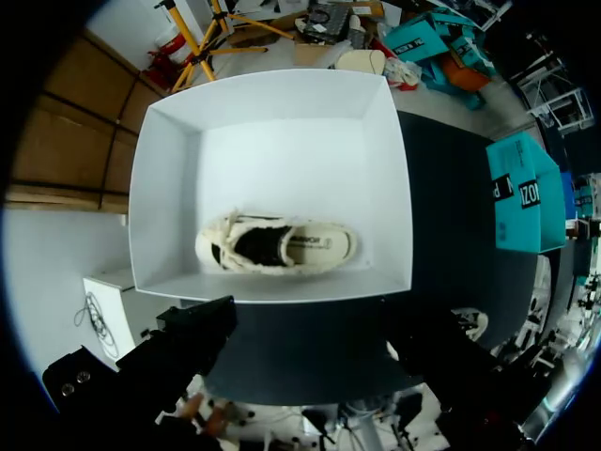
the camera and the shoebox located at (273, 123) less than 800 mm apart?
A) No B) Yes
B)
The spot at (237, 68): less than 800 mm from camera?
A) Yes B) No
B)
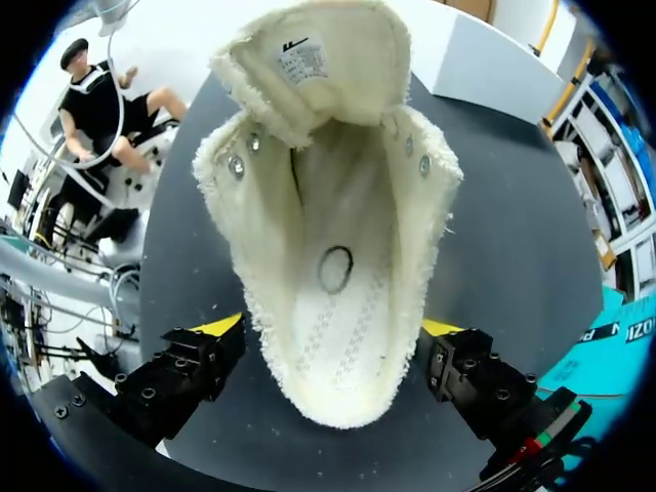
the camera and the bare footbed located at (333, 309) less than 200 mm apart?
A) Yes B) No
A)
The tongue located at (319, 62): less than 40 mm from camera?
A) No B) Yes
A)
